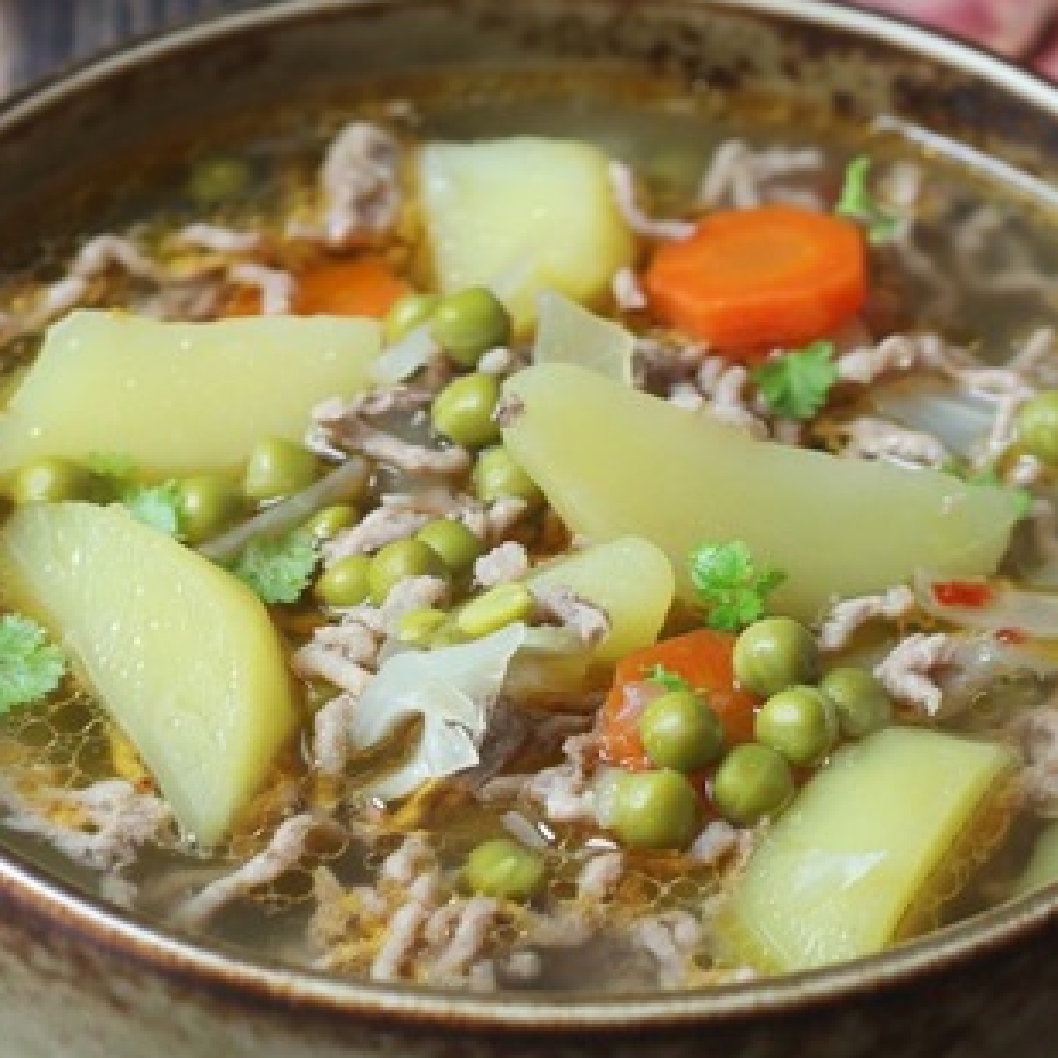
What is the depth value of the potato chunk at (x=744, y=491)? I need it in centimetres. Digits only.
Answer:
50.6
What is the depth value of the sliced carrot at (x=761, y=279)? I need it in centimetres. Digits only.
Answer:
54.9
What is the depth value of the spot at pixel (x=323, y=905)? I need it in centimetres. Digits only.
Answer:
47.8
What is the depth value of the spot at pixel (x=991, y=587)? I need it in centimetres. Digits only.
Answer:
50.8
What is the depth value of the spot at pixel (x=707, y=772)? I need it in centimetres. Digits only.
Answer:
48.5
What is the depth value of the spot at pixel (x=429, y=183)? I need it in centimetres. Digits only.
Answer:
56.5
